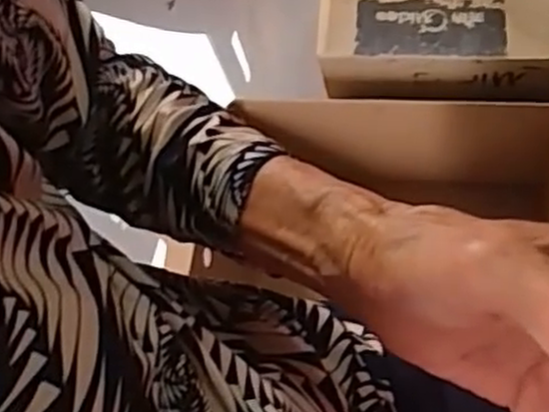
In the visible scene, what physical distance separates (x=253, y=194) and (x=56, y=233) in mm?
75

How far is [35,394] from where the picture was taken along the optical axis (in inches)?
9.10

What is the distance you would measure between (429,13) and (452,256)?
2.055 feet

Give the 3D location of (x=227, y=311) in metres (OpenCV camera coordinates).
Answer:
(-0.022, 0.053, 0.394)

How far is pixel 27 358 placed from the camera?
0.234 metres

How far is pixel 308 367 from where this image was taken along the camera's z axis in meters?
0.376

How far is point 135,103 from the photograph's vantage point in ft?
1.140

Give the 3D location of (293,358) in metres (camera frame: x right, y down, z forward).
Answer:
(0.011, 0.075, 0.377)

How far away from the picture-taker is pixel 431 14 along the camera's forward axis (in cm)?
78.2

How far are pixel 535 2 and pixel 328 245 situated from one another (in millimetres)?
610

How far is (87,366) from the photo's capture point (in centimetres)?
24.7

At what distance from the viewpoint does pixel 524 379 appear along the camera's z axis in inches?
9.75

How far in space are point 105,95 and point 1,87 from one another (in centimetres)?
6.7

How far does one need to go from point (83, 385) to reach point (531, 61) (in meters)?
0.625

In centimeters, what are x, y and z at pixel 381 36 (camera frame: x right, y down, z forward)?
(11.3, -17.9, 77.5)

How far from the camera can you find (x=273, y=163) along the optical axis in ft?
0.997

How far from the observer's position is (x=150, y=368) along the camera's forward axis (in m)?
0.273
